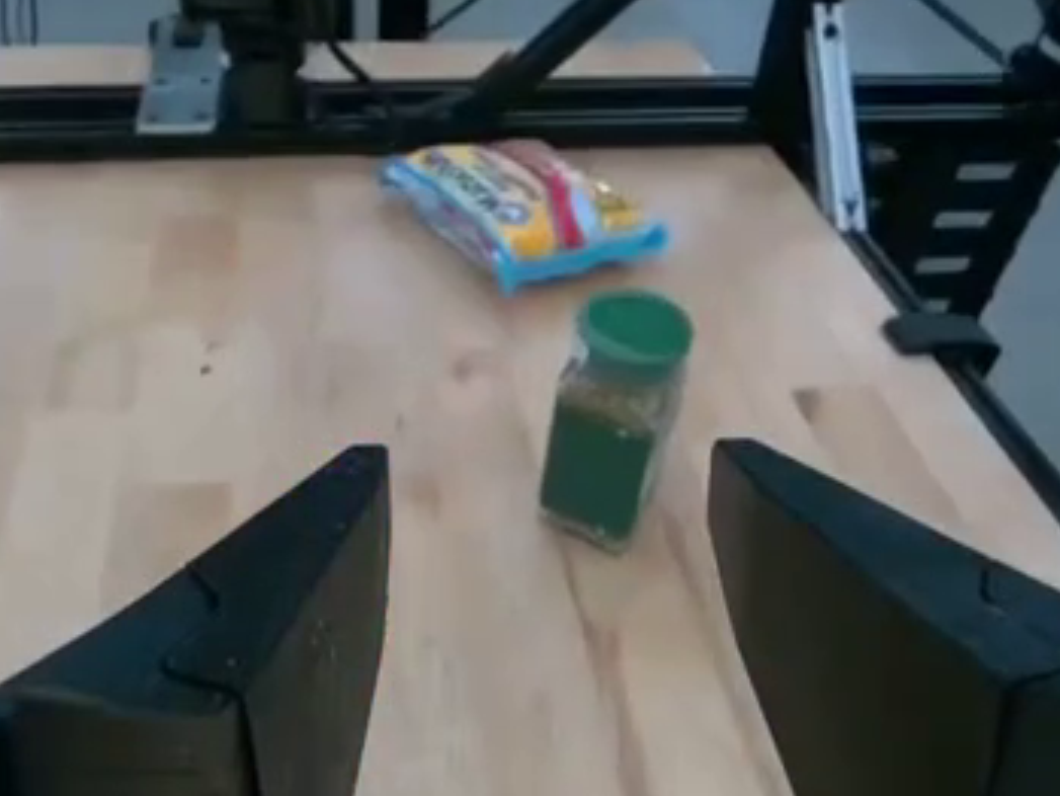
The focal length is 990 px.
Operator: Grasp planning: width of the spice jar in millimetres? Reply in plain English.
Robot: The spice jar measures 45 millimeters across.
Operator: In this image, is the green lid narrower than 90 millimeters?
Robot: yes
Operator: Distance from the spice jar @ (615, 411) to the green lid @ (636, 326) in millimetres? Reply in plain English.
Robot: distance from the green lid @ (636, 326) to the spice jar @ (615, 411) is roughly 33 millimeters
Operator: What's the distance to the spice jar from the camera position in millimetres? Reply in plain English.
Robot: The spice jar appears at a camera distance of 373 millimeters.
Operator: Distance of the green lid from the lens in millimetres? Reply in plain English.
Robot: Looking through the camera, the green lid is about 370 millimeters away.
